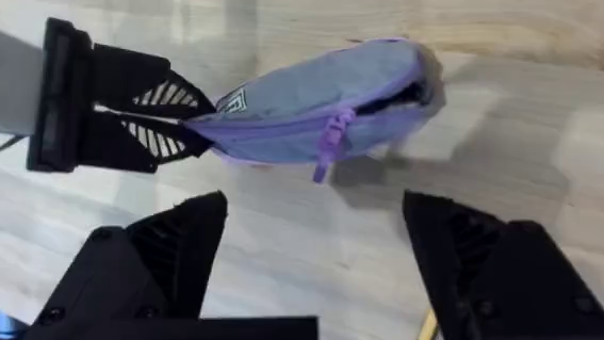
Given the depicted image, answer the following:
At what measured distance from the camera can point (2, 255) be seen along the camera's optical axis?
58.4cm

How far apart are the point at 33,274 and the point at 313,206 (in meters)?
0.448

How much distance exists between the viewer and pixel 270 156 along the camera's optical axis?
31.9 centimetres

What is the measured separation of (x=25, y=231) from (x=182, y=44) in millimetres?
372

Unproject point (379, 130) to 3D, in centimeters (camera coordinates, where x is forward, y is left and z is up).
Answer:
(27.6, -5.5, 2.8)

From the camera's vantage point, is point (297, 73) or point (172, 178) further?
point (172, 178)

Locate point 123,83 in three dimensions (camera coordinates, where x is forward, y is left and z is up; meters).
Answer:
(0.287, 0.130, 0.063)

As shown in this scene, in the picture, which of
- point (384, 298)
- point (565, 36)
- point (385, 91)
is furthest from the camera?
point (384, 298)

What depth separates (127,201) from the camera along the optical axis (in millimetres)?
478

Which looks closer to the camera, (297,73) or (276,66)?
(297,73)

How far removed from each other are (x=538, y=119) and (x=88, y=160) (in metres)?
0.340

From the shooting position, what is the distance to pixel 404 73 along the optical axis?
0.258 m

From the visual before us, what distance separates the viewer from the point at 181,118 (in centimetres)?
31.8

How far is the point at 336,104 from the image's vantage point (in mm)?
266

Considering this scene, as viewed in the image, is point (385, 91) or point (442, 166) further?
point (442, 166)

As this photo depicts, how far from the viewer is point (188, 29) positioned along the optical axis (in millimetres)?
410

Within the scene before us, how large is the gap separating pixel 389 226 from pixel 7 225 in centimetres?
54.5

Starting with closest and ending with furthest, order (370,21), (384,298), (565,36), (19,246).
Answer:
(565,36) < (370,21) < (384,298) < (19,246)

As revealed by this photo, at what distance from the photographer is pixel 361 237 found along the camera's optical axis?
0.374 meters

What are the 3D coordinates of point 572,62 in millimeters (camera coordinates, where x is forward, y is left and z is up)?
(291, -206, 82)

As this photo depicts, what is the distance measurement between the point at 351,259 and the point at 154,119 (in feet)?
0.720

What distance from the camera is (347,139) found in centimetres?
28.6

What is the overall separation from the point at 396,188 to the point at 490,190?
3.08 inches
